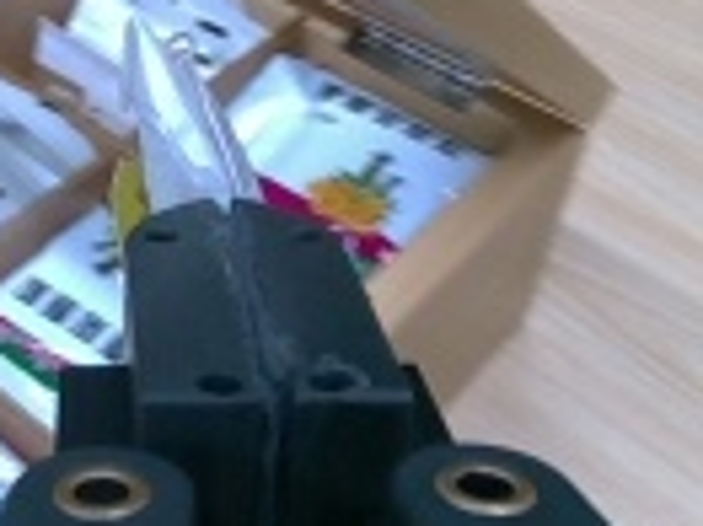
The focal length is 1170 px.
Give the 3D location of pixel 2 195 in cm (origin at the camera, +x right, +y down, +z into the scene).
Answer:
(-8.1, -1.6, 26.3)

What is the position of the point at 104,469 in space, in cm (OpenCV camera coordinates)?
(-1.5, 1.3, 7.2)

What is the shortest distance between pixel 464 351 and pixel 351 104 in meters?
0.07

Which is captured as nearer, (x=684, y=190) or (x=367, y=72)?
(x=367, y=72)

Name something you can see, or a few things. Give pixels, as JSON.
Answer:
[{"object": "sachet", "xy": [174, 120]}]

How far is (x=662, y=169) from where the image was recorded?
0.40m

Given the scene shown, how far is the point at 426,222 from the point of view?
273 millimetres

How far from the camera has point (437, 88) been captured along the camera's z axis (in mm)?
304

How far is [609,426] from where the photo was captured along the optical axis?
1.087 feet

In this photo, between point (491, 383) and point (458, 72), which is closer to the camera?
point (458, 72)

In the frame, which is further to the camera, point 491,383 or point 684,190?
point 684,190

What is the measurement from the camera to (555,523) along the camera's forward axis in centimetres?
7.0

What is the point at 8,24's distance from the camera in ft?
1.03

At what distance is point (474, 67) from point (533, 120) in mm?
19

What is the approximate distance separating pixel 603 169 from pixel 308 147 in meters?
0.14

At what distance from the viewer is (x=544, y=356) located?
0.34 m

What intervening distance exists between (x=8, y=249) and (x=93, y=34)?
8.8cm

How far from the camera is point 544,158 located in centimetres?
28.8
